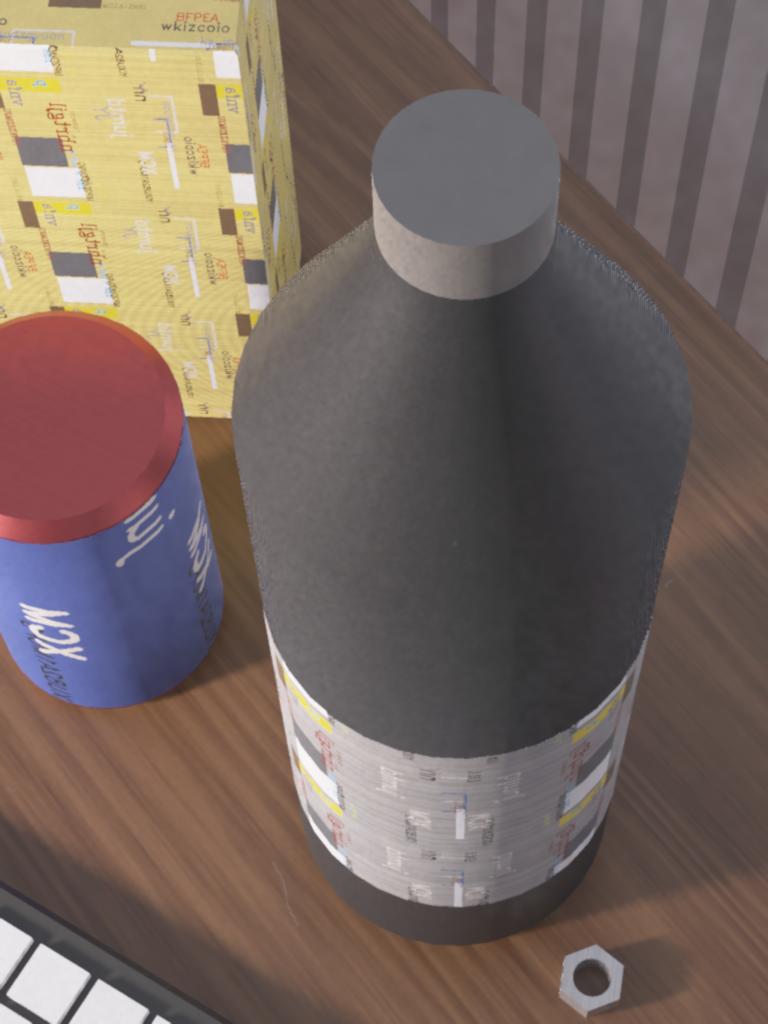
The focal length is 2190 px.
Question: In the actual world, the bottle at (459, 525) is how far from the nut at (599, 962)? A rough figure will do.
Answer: about 10 inches

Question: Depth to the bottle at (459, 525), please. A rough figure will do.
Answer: about 15 inches

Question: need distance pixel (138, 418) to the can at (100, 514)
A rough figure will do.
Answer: about 1 inch

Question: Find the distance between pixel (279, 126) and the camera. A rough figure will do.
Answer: about 24 inches

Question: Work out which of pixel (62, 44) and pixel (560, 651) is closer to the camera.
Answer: pixel (560, 651)

